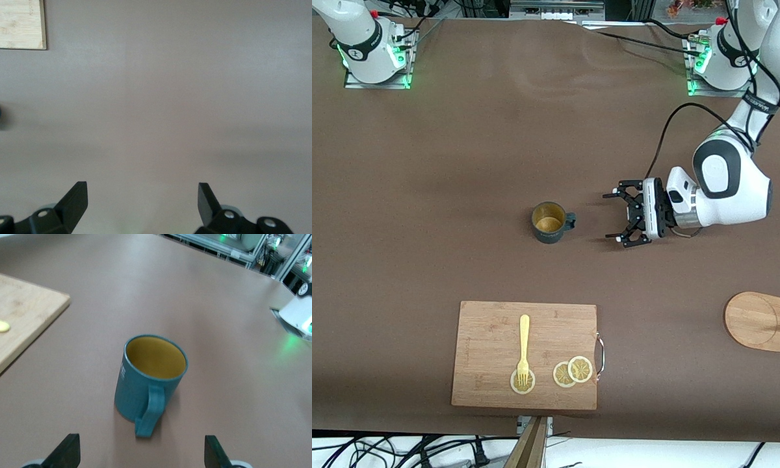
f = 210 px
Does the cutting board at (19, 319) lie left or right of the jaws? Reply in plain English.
The cutting board at (19, 319) is positioned to the gripper's left.
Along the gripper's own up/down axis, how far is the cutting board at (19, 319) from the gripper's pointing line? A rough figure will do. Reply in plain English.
For the arm to point straight at the cutting board at (19, 319), its up/down shift in the gripper's own frame is 113 millimetres up.
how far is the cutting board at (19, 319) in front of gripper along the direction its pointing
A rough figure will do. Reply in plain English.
Along the gripper's pointing direction, the cutting board at (19, 319) lies ahead of the fingertips by 196 millimetres.
